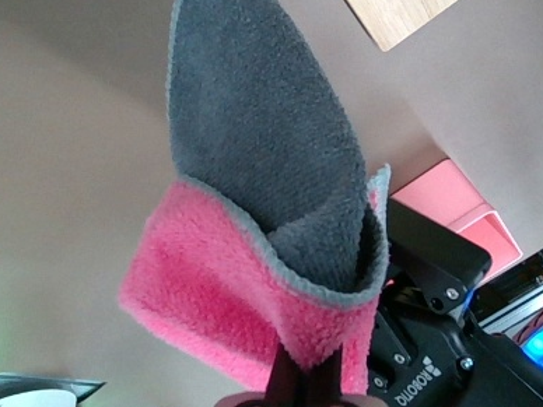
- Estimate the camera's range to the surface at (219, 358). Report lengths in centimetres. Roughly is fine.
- ~16 cm
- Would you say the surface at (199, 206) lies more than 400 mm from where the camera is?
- no
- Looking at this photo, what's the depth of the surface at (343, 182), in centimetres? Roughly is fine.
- ~13 cm
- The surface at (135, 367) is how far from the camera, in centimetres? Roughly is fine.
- ~87 cm
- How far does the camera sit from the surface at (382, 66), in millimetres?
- ~527 mm
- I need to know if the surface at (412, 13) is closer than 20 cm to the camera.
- no
